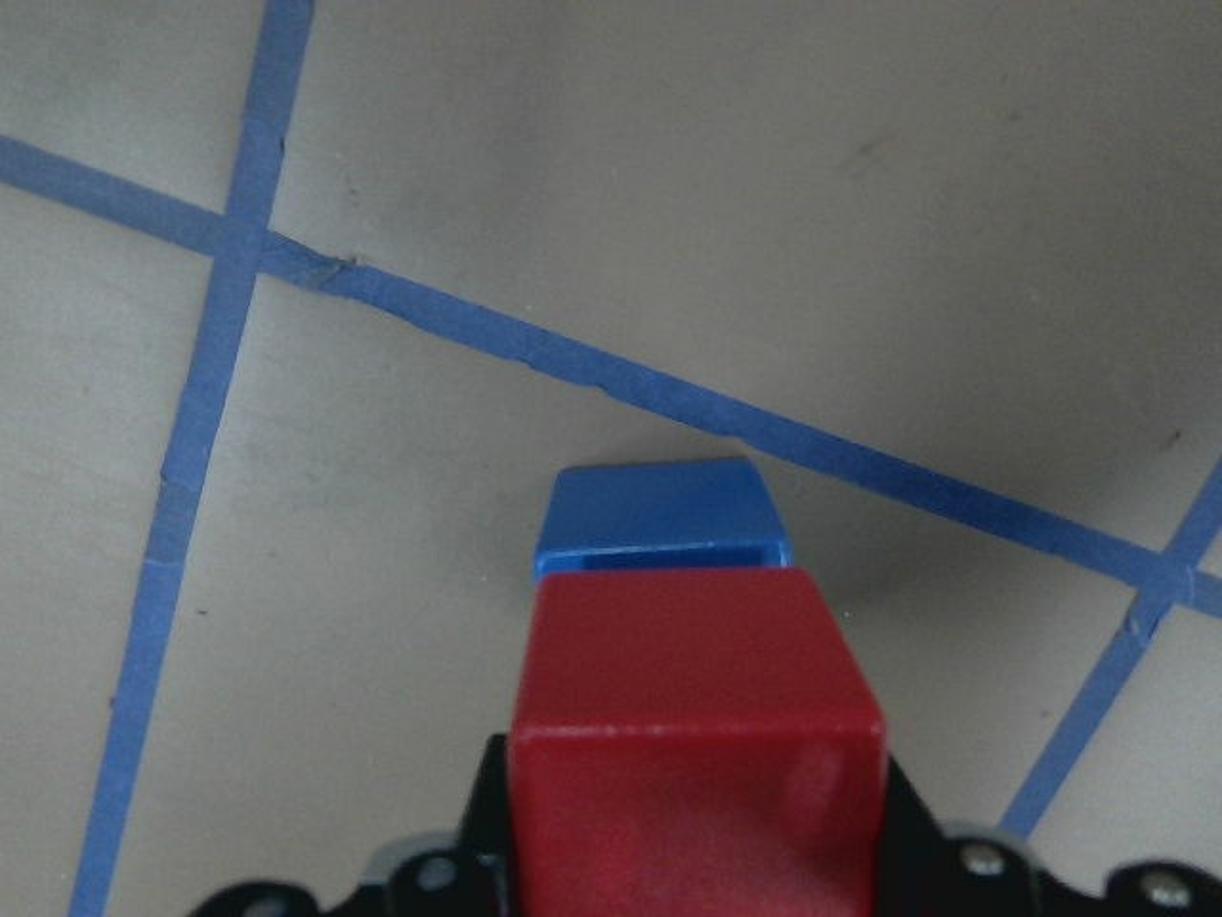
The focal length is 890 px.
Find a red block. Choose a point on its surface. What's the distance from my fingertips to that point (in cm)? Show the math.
Where the fingertips would meet: pixel (680, 778), depth ≈ 16.0 cm
Red block: pixel (697, 755), depth ≈ 11.9 cm
Ahead = object depth - fingertip depth = 11.9 - 16.0 = -4.1 cm
Right of the fingertips ≈ -0.1 cm
Down from the fingertips ≈ -1.8 cm
Distance = √(ahead² + right² + down²) = √((-4.1)² + (-0.1)² + (-1.8)²) = 4.5 cm
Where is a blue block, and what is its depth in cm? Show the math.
Position in the image: (676, 514)
Opposite edges: (544, 522), (775, 511)
Size in the image = √((775 - 544)² + (522 - 511)²) = 231 px
Actual size ≈ 4.8 cm
Distance = focal length · actual size / size in the image = 890 · 4.8 / 231 = 18.5 cm
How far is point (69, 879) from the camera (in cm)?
25.5
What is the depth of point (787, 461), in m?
0.213
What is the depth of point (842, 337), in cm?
20.4
